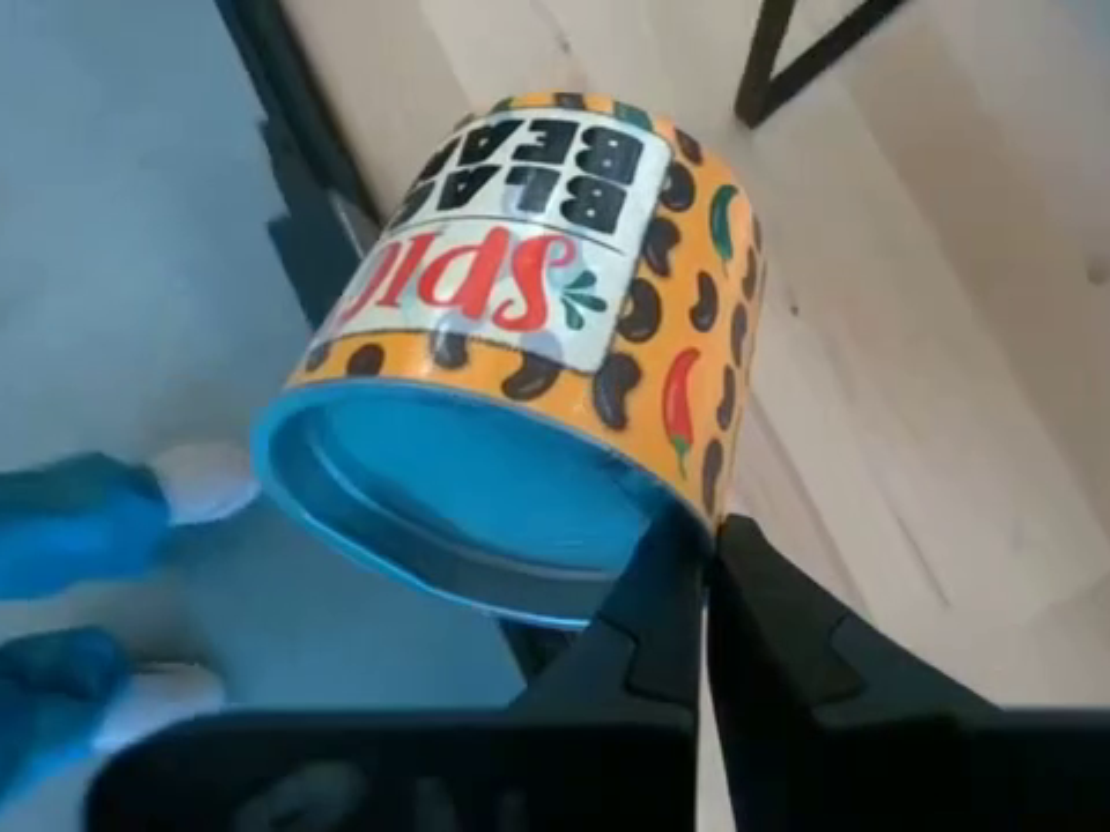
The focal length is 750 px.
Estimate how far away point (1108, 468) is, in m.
0.288
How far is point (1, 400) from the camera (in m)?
1.044
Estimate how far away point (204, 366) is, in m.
1.056
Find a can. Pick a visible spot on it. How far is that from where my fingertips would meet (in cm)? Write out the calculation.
Where the fingertips would meet: at (712, 543), depth: about 10.9 cm
Can: at (588, 382), depth: about 8.7 cm
Forward = object depth - fingertip depth = 8.7 - 10.9 = -2.2 cm
Right of the fingertips: about -1.6 cm
Down from the fingertips: about -2.2 cm
Straight-line distance = sqrt(forward^2 + right^2 + down^2) = sqrt((-2.2)^2 + (-1.6)^2 + (-2.2)^2) = 3.5 cm
